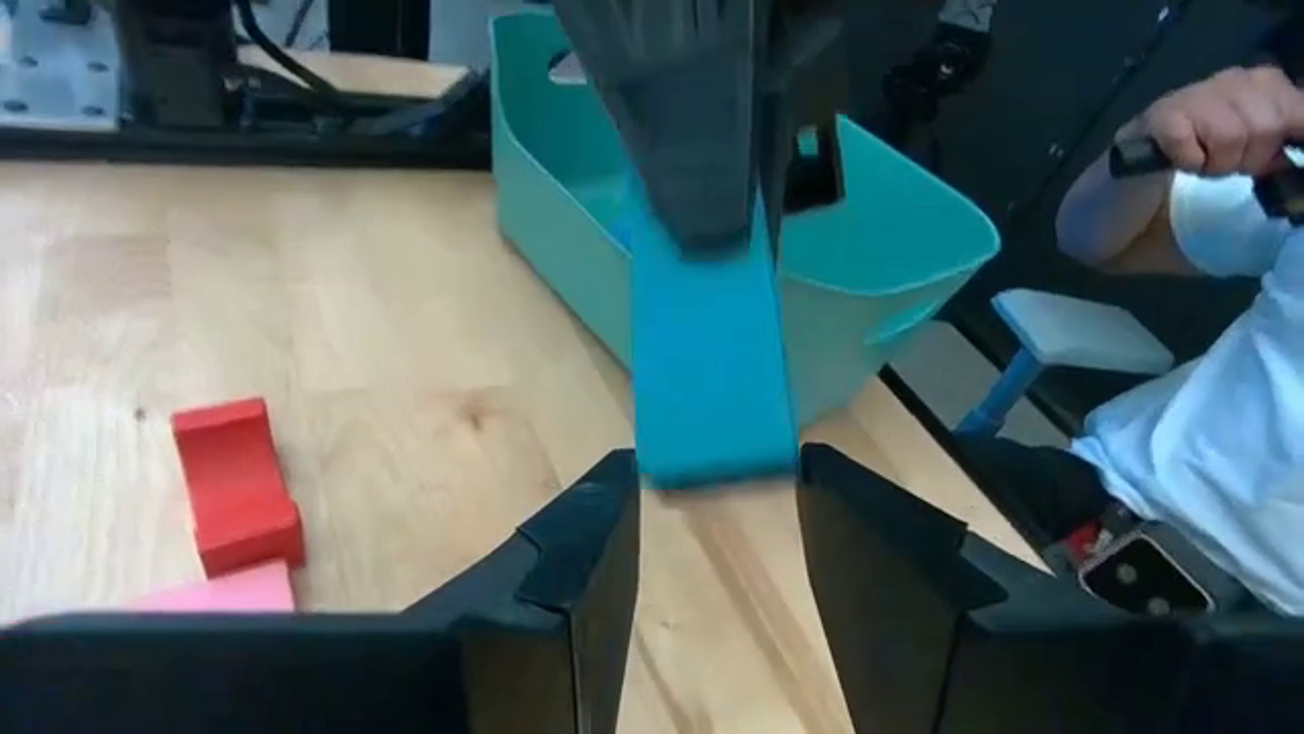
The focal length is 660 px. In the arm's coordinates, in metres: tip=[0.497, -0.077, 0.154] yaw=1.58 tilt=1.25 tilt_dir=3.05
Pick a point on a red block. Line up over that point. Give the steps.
Red block: at (241, 506)
Spot straight below the gripper: (718, 488)
Gap right in the picture ≈ -0.123 m
Gap up in the picture ≈ 0.073 m (measured parallel to the ground, though from here the point appears below the landing spot)
Picture right, in the arm's axes = (cos(yaw), sin(yaw)) = (cos(1.58), sin(1.58)) = (-0.009, 1.000)
Picture up, in the arm's axes = (-sin(yaw), cos(yaw)) = (-1.000, -0.009)
Move = gap right * picture right + gap up * picture up = -0.123 * (-0.009, 1.000) + 0.073 * (-1.000, -0.009) = (-0.072, -0.124) m
New position = tip + move = (0.497, -0.077) + (-0.072, -0.124) = (0.425, -0.201) m
Length of the move = sqrt((-0.072)^2 + (-0.124)^2) = 0.143 m
Lined up to begin with (within 0.02 m)? 0.143 >= 0.02, so no
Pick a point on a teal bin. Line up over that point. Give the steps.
Teal bin: at (885, 251)
Spot straight below the gripper: (718, 488)
Gap right in the picture ≈ 0.154 m
Gap up in the picture ≈ 0.284 m
Picture right, in the arm's axes = (cos(yaw), sin(yaw)) = (cos(1.58), sin(1.58)) = (-0.009, 1.000)
Picture up, in the arm's axes = (-sin(yaw), cos(yaw)) = (-1.000, -0.009)
Move = gap right * picture right + gap up * picture up = 0.154 * (-0.009, 1.000) + 0.284 * (-1.000, -0.009) = (-0.285, 0.151) m
New position = tip + move = (0.497, -0.077) + (-0.285, 0.151) = (0.212, 0.074) m
Length of the move = sqrt((-0.285)^2 + 0.151^2) = 0.323 m
Lined up to begin with (within 0.02 m)? 0.323 >= 0.02, so no
